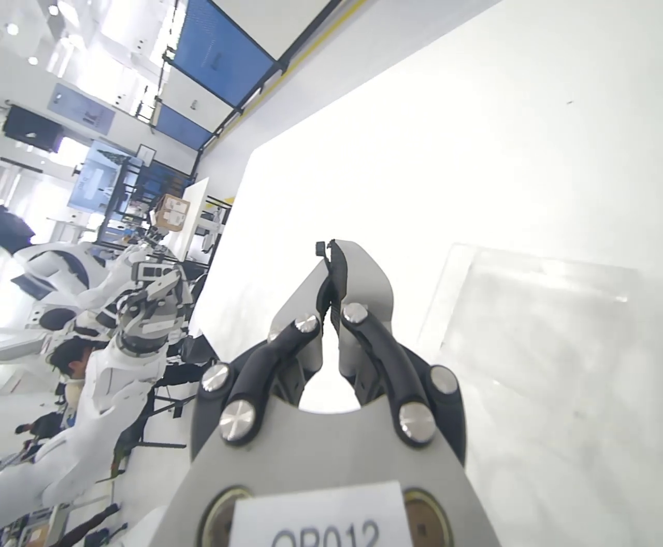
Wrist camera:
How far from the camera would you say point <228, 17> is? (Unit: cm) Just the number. 225.7
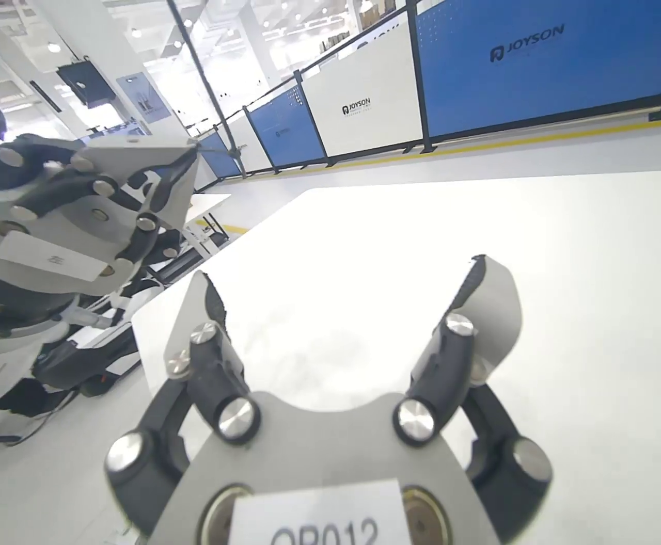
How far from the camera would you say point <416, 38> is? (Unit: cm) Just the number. 181.7
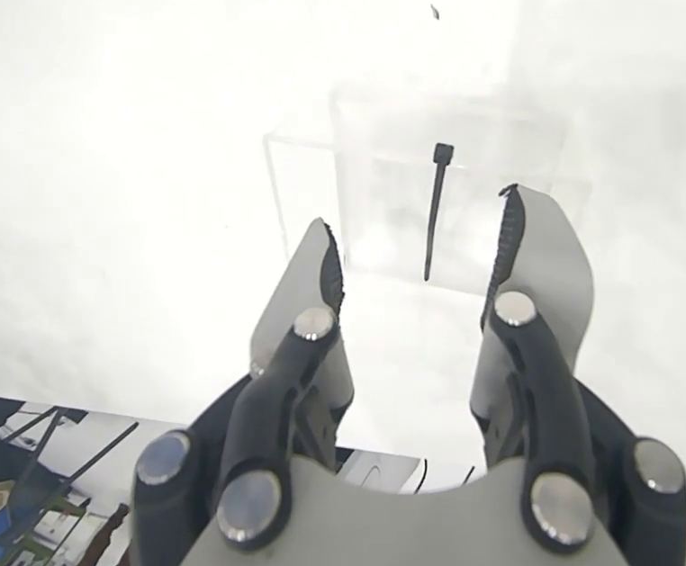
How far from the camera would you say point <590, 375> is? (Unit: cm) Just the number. 19.7
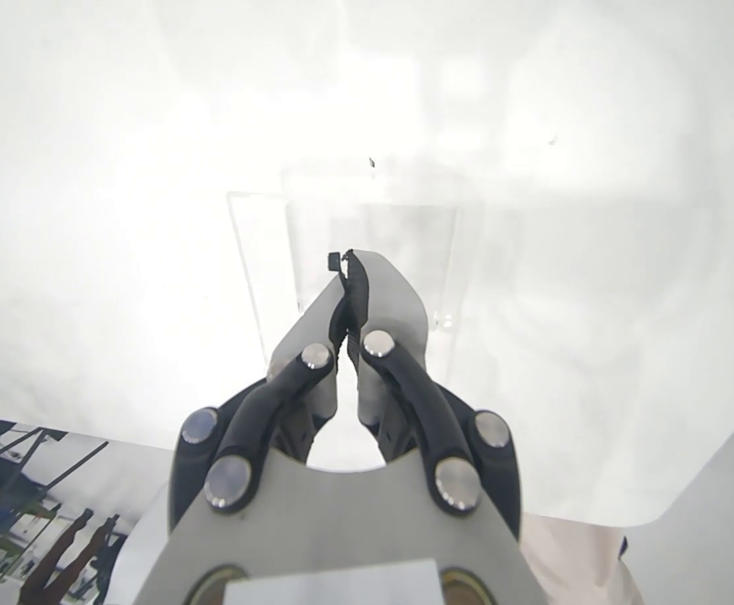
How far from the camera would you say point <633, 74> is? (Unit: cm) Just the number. 10.1
